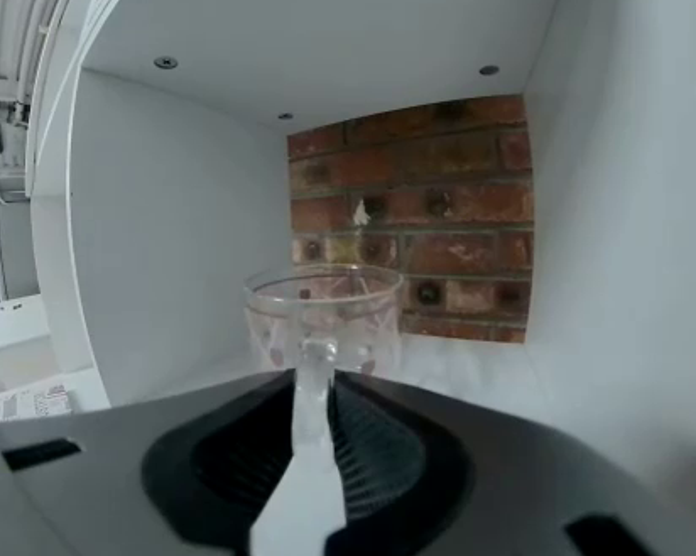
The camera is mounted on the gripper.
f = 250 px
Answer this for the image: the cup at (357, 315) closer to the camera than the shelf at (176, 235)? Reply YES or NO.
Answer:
YES
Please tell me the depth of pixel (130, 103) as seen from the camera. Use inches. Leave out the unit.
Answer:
4.4
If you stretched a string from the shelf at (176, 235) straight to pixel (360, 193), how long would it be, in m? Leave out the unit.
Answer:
0.244
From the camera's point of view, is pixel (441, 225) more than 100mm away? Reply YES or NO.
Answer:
YES
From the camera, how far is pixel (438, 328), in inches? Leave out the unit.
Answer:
13.5
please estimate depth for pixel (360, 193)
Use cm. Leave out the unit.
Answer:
33.8
